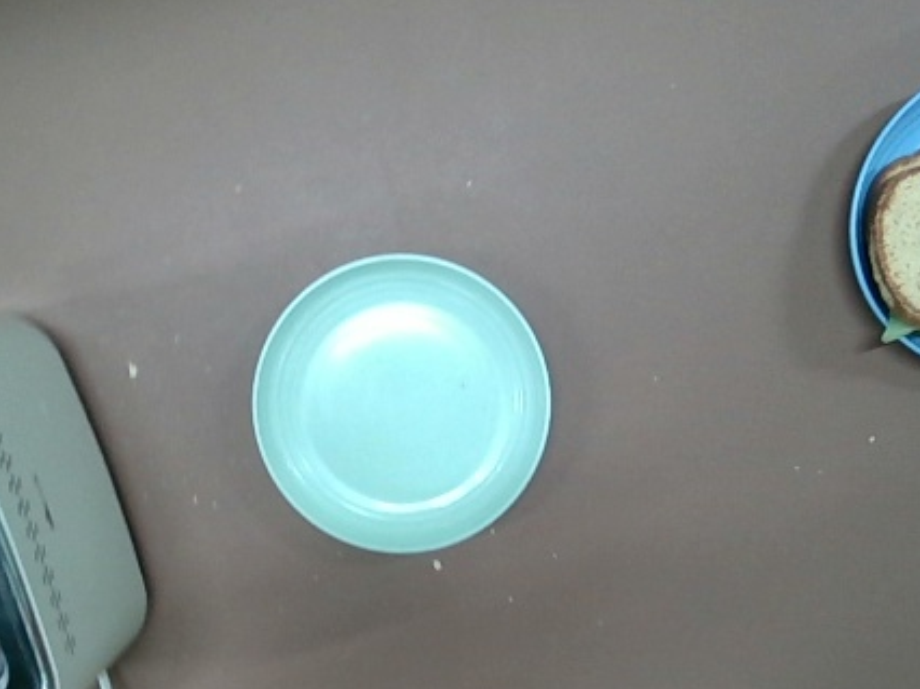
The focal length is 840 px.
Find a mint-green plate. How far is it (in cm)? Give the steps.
Location: (402, 374)
Edge pixels: (253, 403), (549, 403)
Size in the image = 549 - 253 = 296 px
True size ≈ 19.8 cm
Depth = focal length · true size / size in the image = 840 · 19.8 / 296 = 56.2 cm
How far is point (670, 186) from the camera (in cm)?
55.9
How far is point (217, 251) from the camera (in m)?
0.573
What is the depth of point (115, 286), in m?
0.578
